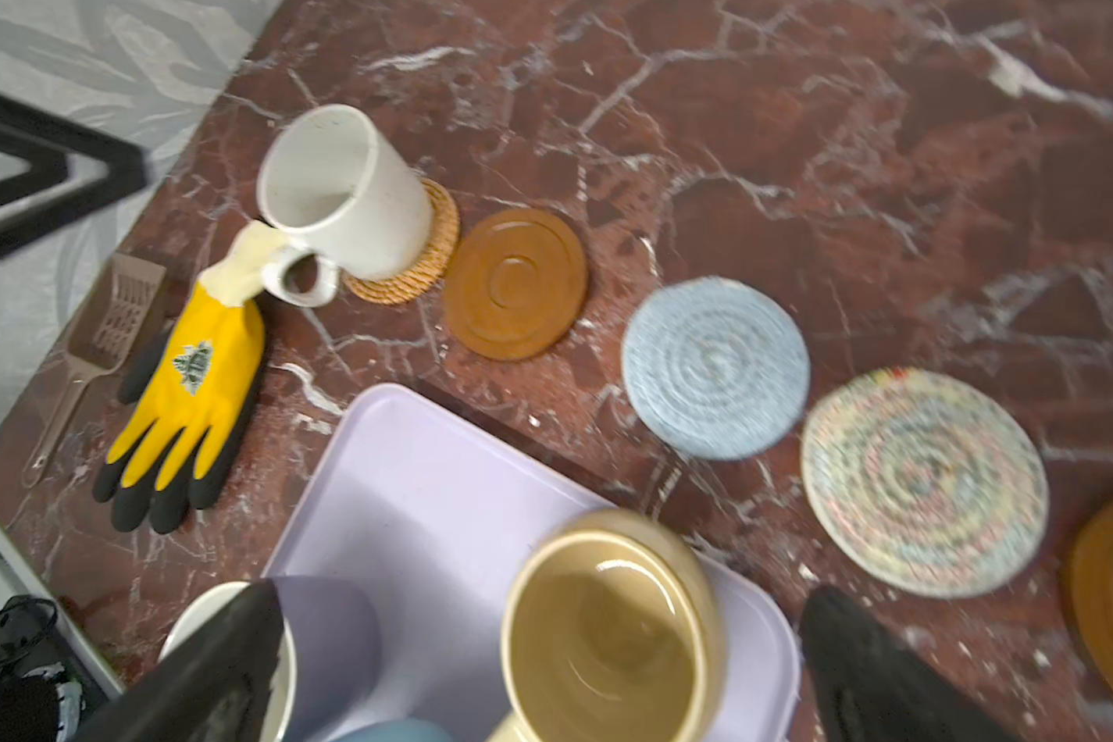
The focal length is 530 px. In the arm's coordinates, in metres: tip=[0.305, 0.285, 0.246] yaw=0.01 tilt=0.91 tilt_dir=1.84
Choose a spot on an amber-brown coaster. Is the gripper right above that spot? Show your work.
Amber-brown coaster: at (519, 272)
Spot straight below the gripper: (658, 562)
Error right in the image ≈ -0.081 m
Error up in the image ≈ 0.181 m
Image right, in the arm's axes = (cos(yaw), sin(yaw)) = (cos(0.01), sin(0.01)) = (1.000, 0.010)
Image up, in the arm's axes = (-sin(yaw), cos(yaw)) = (-0.010, 1.000)
Move = error right × image right + error up × image up = -0.081 × (1.000, 0.010) + 0.181 × (-0.010, 1.000) = (-0.083, 0.180) m
Target = tip + move = (0.305, 0.285) + (-0.083, 0.180) = (0.222, 0.465) m
Distance to move = √((-0.083)² + 0.180²) = 0.198 m
Lined up (within 0.02 m)? 0.198 ≥ 0.02, so no
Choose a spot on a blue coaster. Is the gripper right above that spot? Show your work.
Blue coaster: at (711, 350)
Spot straight below the gripper: (658, 562)
Error right in the image ≈ 0.044 m
Error up in the image ≈ 0.112 m
Image right, in the arm's axes = (cos(yaw), sin(yaw)) = (cos(0.01), sin(0.01)) = (1.000, 0.010)
Image up, in the arm's axes = (-sin(yaw), cos(yaw)) = (-0.010, 1.000)
Move = error right × image right + error up × image up = 0.044 × (1.000, 0.010) + 0.112 × (-0.010, 1.000) = (0.043, 0.112) m
Target = tip + move = (0.305, 0.285) + (0.043, 0.112) = (0.348, 0.397) m
Distance to move = √(0.043² + 0.112²) = 0.120 m
Lined up (within 0.02 m)? 0.120 ≥ 0.02, so no
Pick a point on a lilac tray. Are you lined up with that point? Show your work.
Lilac tray: at (425, 512)
Spot straight below the gripper: (658, 562)
Error right in the image ≈ -0.149 m
Error up in the image ≈ 0.028 m
Image right, in the arm's axes = (cos(yaw), sin(yaw)) = (cos(0.01), sin(0.01)) = (1.000, 0.010)
Image up, in the arm's axes = (-sin(yaw), cos(yaw)) = (-0.010, 1.000)
Move = error right × image right + error up × image up = -0.149 × (1.000, 0.010) + 0.028 × (-0.010, 1.000) = (-0.149, 0.027) m
Target = tip + move = (0.305, 0.285) + (-0.149, 0.027) = (0.156, 0.312) m
Distance to move = √((-0.149)² + 0.027²) = 0.151 m
Lined up (within 0.02 m)? 0.151 ≥ 0.02, so no
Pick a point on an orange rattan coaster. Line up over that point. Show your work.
Orange rattan coaster: at (389, 291)
Spot straight below the gripper: (658, 562)
Error right in the image ≈ -0.188 m
Error up in the image ≈ 0.182 m
Image right, in the arm's axes = (cos(yaw), sin(yaw)) = (cos(0.01), sin(0.01)) = (1.000, 0.010)
Image up, in the arm's axes = (-sin(yaw), cos(yaw)) = (-0.010, 1.000)
Move = error right × image right + error up × image up = -0.188 × (1.000, 0.010) + 0.182 × (-0.010, 1.000) = (-0.190, 0.180) m
Target = tip + move = (0.305, 0.285) + (-0.190, 0.180) = (0.115, 0.465) m
Distance to move = √((-0.190)² + 0.180²) = 0.262 m
Lined up before moving (within 0.02 m)? 0.262 ≥ 0.02, so no
